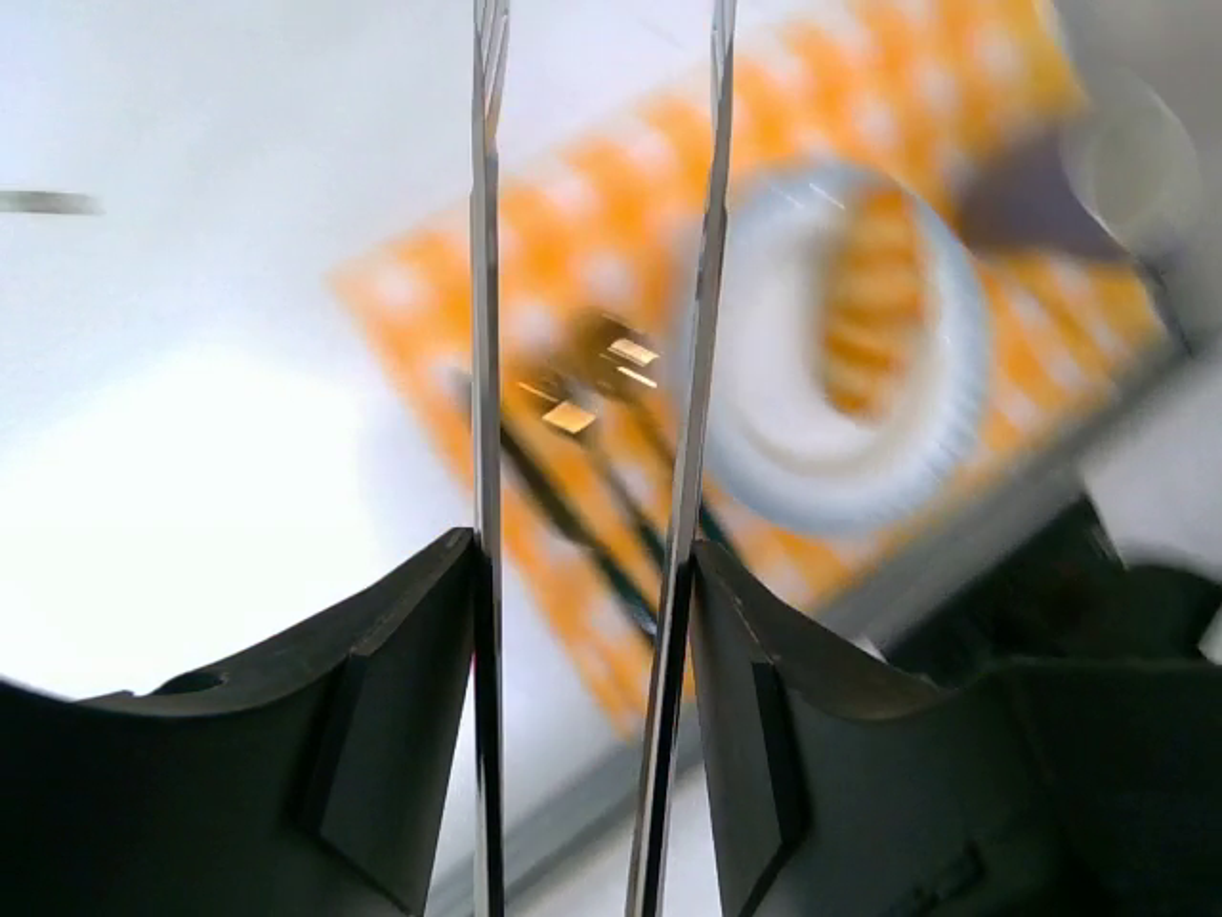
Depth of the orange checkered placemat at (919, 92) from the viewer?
45 centimeters

